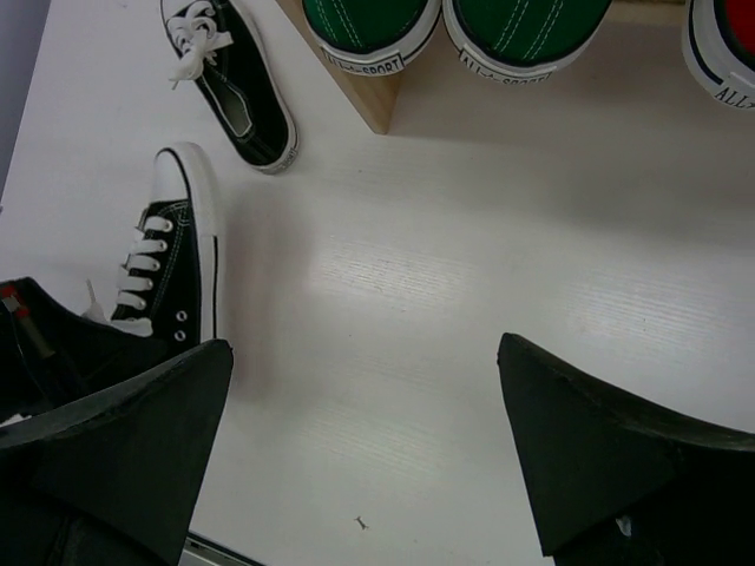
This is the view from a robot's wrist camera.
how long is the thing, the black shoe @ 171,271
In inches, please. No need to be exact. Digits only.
7
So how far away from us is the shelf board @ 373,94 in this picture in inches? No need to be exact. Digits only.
16
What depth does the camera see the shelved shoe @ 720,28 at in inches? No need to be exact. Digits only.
6
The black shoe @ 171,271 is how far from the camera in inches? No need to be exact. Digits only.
15
